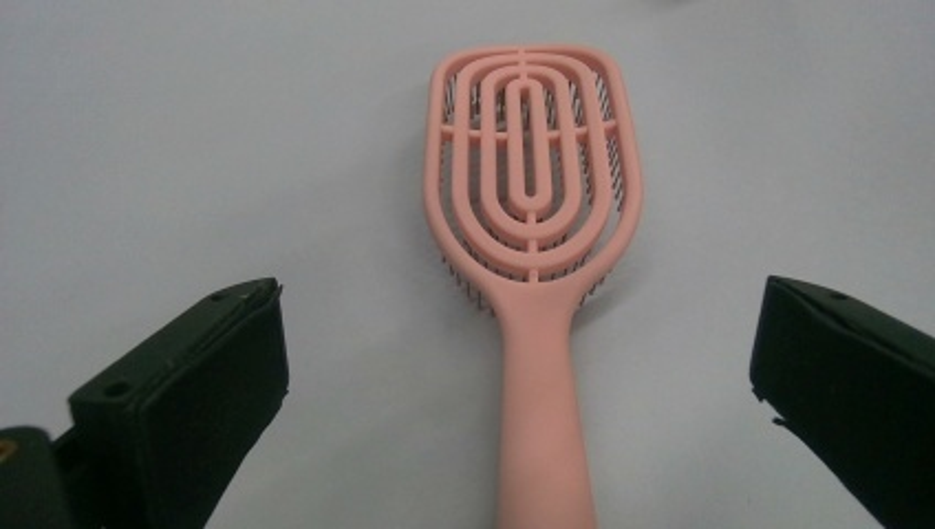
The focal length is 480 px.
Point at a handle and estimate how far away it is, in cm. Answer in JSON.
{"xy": [547, 501], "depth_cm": 12.1}
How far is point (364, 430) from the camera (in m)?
0.156
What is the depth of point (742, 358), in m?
0.171
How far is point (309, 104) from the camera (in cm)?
22.3
